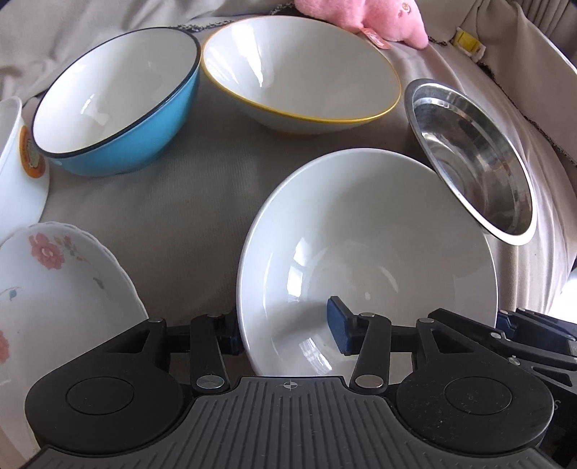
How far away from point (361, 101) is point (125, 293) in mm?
214

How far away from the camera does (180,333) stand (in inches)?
3.47

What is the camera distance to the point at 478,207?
0.22 m

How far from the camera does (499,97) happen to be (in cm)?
36.2

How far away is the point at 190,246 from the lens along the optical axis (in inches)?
6.71

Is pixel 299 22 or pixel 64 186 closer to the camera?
pixel 64 186

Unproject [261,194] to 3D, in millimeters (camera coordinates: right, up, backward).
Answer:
(-20, 31, -190)

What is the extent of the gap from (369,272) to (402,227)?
0.04 m

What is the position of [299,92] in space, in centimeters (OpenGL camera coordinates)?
(0.9, 13.7, -22.9)

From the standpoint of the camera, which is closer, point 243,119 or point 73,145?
point 73,145

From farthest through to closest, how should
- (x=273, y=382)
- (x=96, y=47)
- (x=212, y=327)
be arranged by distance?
(x=96, y=47) > (x=212, y=327) > (x=273, y=382)

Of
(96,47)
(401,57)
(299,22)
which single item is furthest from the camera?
(401,57)

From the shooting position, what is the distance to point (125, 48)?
15.5 cm

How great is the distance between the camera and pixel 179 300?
157mm

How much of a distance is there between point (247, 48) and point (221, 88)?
0.279 feet

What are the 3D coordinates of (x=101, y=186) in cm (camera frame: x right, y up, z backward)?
(-14.8, 4.0, -17.3)

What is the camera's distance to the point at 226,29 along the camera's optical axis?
0.17 m

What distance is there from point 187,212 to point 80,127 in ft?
0.41

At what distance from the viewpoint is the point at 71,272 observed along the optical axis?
139mm

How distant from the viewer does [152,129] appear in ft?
0.43

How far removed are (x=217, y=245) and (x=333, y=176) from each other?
0.284 ft

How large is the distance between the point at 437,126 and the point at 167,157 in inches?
9.94
